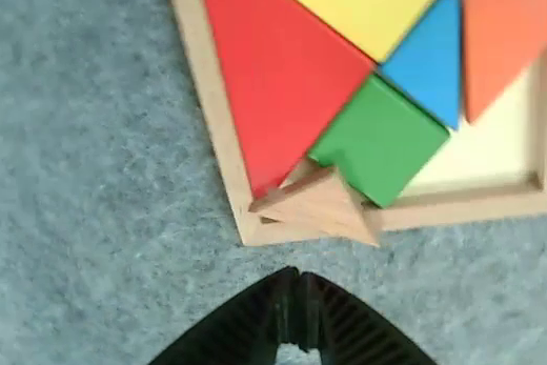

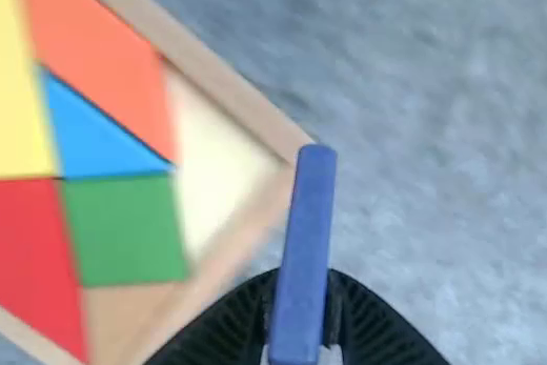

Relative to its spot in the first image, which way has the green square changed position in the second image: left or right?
Left

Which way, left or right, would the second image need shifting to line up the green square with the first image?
Right

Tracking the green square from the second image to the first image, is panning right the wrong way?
No

